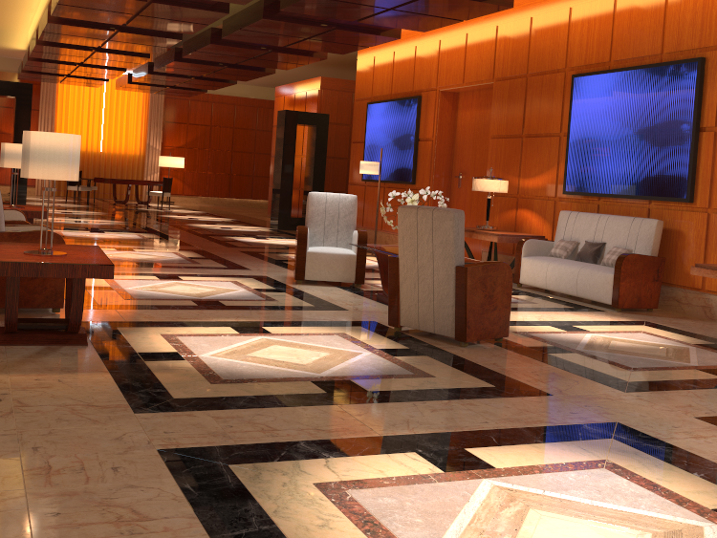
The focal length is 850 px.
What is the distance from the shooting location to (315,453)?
11.4 feet

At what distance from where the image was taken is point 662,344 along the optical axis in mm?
6768

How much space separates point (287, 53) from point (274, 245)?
11.8 ft

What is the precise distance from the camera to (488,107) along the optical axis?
12.6m

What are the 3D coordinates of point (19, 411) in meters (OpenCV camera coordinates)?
(-1.48, 0.62, 3.72)

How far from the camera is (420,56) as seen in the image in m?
13.8

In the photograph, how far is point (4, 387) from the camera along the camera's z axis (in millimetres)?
4075

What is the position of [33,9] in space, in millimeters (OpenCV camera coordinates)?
(-6636, -5307, 16819)

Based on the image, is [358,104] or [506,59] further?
[358,104]

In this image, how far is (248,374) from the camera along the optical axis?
4.73m

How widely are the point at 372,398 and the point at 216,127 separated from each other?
25045 mm

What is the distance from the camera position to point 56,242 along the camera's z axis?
6.02 metres

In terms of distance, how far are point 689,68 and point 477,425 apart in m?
5.95

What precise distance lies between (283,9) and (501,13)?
10.3 ft

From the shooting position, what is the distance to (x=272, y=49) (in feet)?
47.9

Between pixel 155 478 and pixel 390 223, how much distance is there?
4893mm

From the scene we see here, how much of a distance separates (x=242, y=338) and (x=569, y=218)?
5385mm

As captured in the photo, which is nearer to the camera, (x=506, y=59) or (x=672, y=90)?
(x=672, y=90)

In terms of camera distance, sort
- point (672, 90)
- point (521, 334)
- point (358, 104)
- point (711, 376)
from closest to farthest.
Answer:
point (711, 376)
point (521, 334)
point (672, 90)
point (358, 104)

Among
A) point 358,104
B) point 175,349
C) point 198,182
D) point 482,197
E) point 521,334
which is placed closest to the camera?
point 175,349

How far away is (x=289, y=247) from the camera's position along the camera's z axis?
1346cm

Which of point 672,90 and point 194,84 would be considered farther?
point 194,84

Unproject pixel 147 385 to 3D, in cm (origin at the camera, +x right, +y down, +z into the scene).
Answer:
(-107, 59, 432)
